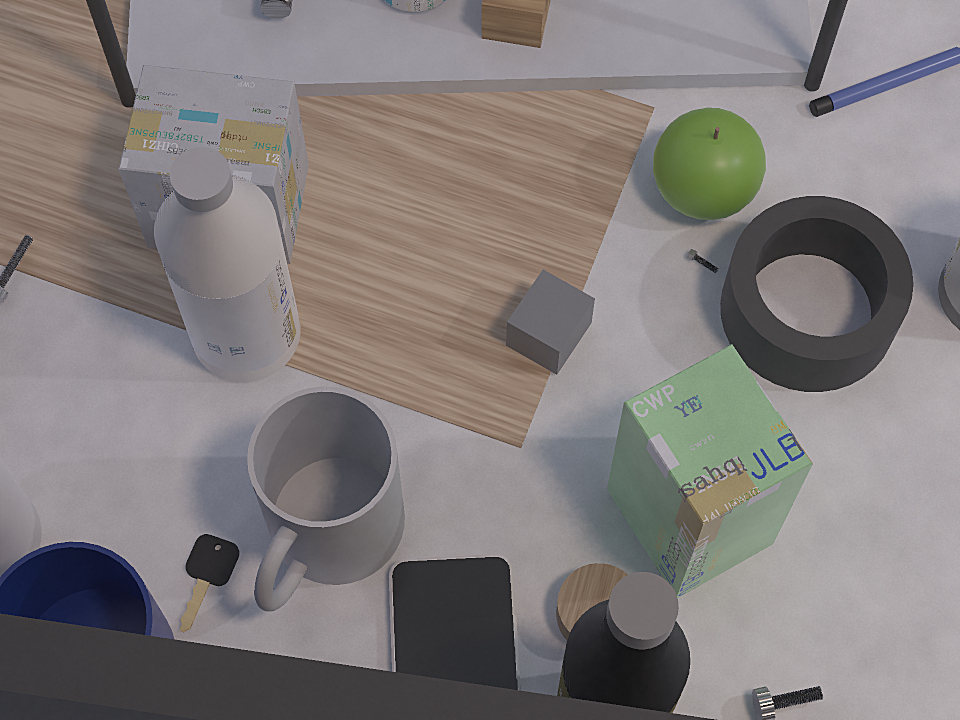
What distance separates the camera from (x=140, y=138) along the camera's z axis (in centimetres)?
101.9

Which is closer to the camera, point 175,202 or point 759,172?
point 175,202

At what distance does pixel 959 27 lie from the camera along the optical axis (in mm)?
1167

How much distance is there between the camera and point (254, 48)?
1.141 meters

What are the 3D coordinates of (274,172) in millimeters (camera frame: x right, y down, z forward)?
(-115, -105, 1010)

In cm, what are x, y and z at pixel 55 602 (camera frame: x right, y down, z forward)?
(-23.7, 13.6, 101.1)

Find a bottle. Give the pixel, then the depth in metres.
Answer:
(227, 268), 0.939 metres

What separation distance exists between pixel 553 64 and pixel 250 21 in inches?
7.66

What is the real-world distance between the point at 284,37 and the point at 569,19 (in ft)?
0.594

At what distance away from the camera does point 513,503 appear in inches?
40.92

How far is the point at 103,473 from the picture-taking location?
1047mm

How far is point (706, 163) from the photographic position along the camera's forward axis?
1.060 m

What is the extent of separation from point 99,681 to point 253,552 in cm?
55.5

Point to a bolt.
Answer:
(702, 261)

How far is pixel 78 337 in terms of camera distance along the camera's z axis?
1.081 m

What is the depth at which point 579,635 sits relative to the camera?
853 millimetres

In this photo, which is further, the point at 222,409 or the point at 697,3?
the point at 697,3

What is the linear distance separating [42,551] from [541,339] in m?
0.302

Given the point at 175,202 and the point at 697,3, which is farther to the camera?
the point at 697,3
